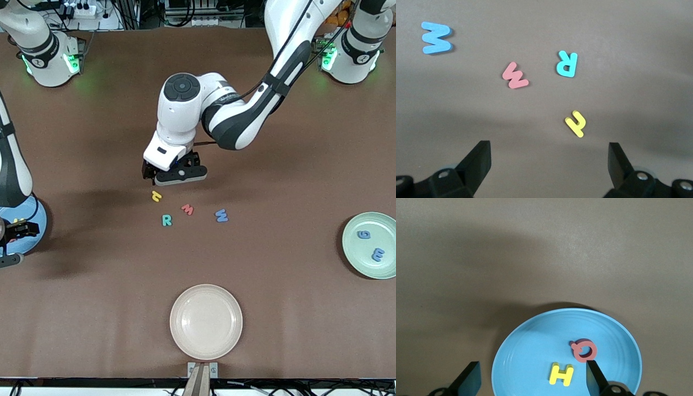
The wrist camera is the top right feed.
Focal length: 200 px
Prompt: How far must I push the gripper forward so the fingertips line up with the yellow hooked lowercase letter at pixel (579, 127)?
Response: about 11.5 cm

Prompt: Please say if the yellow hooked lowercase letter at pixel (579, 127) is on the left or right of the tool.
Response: right

